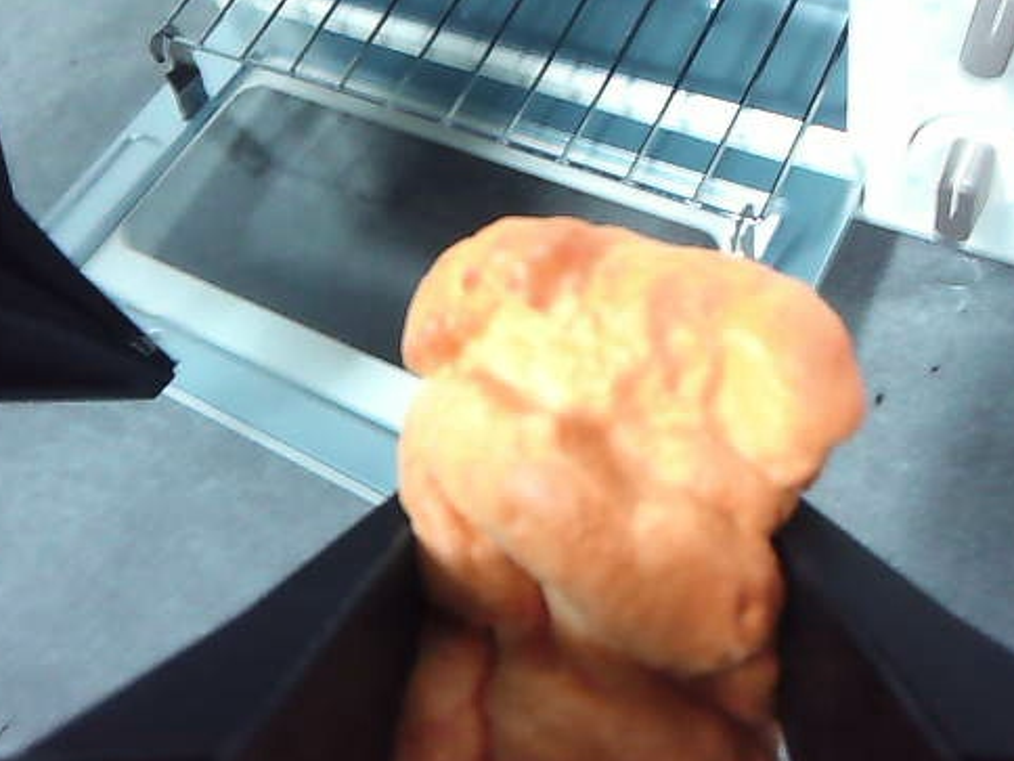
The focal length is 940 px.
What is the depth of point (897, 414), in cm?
32.0
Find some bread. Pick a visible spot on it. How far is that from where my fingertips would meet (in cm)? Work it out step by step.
Where the fingertips would meet: pixel (596, 502), depth ≈ 12.3 cm
Bread: pixel (614, 384), depth ≈ 9.1 cm
Forward = object depth - fingertip depth = 9.1 - 12.3 = -3.2 cm
Right of the fingertips ≈ 0.2 cm
Down from the fingertips ≈ -1.9 cm
Distance = √(forward² + right² + down²) = √((-3.2)² + 0.2² + (-1.9)²) = 3.7 cm
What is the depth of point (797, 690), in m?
0.100
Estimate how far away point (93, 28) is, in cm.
50.6
